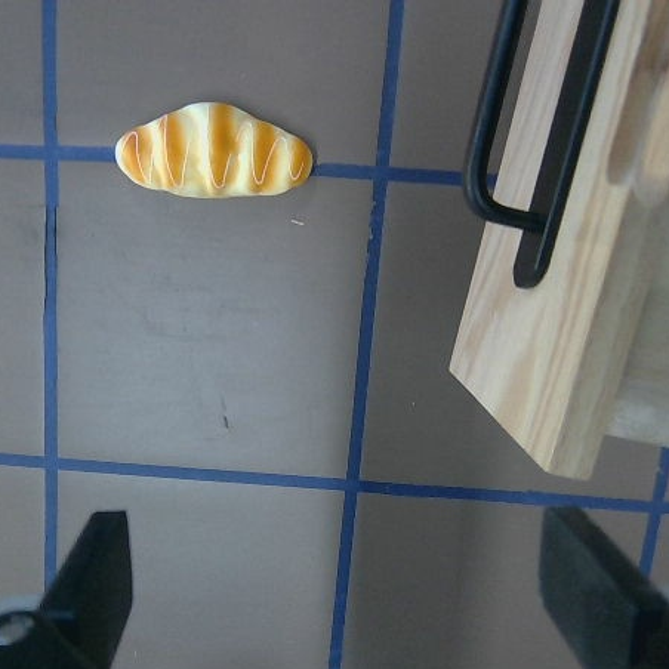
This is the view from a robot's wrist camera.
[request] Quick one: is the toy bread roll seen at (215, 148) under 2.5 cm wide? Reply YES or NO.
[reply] NO
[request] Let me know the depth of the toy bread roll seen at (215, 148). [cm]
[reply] I'd estimate 44.5 cm.
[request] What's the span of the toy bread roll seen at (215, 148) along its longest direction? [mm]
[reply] That's around 129 mm.
